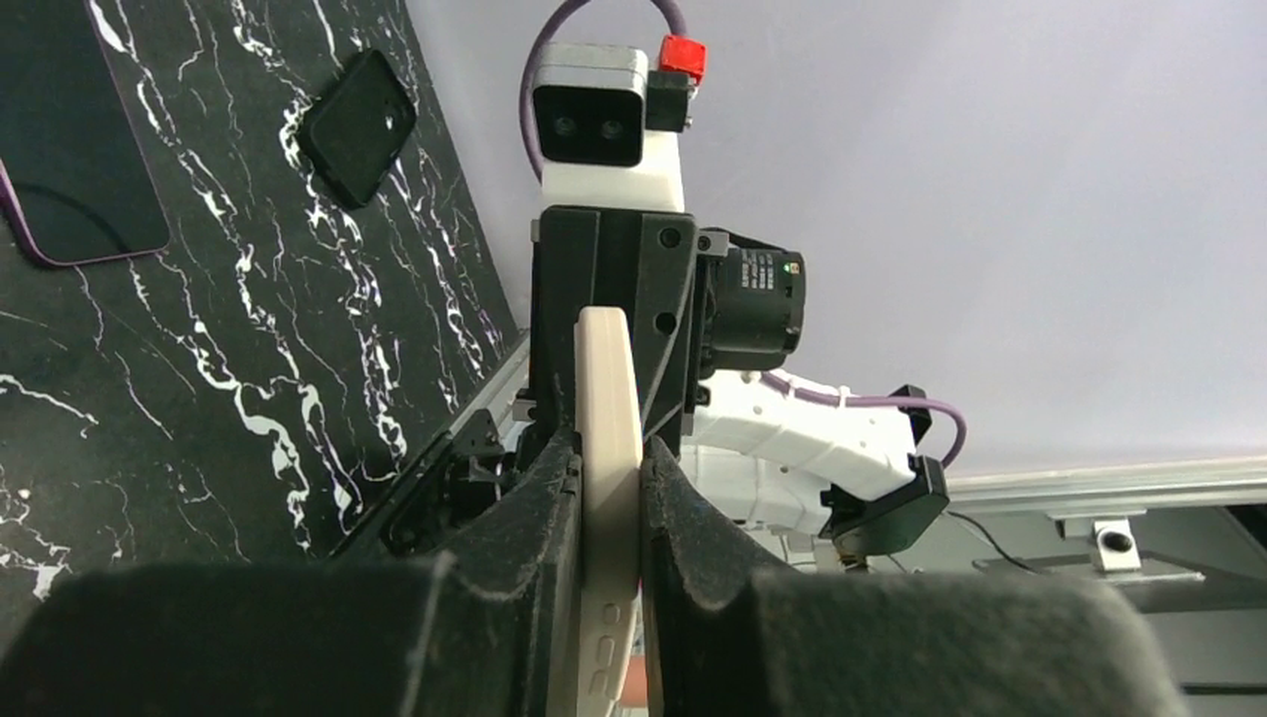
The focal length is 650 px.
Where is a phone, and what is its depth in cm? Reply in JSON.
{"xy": [362, 118], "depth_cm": 53.6}
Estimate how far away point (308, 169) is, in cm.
47.9
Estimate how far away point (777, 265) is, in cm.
33.7
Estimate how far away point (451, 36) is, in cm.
67.8
